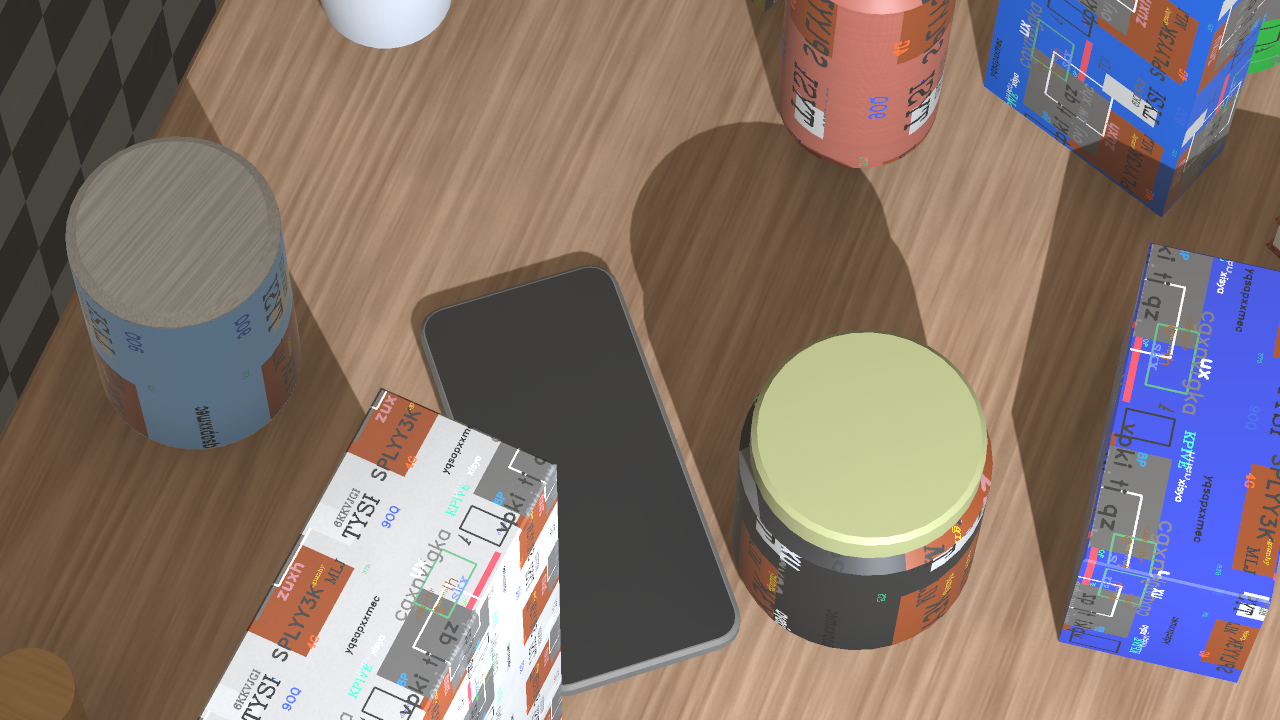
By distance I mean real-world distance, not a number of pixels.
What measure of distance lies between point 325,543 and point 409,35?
1.388ft

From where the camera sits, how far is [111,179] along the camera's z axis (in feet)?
4.368

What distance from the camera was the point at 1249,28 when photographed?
136.8 centimetres

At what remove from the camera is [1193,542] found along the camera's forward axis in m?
1.313

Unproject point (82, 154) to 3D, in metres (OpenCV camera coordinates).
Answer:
(-0.329, -0.121, 2.278)

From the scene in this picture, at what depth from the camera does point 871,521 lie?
50.96 inches

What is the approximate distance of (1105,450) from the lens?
1335 mm

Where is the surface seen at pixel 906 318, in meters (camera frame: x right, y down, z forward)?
(0.099, -0.015, 1.434)

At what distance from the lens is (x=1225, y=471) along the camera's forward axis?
52.15 inches

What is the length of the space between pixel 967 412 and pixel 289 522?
256mm

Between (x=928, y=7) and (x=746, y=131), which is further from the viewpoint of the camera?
(x=746, y=131)

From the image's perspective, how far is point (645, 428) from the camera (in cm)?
140.5

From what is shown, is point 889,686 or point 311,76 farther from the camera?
point 311,76

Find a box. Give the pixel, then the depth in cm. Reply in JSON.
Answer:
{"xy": [1186, 472], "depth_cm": 132.4}

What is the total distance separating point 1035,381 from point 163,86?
107.4cm

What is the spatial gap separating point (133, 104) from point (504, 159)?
3.015ft

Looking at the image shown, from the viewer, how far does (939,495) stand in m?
1.299

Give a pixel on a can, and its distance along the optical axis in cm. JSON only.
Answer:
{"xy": [185, 291], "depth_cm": 131.3}
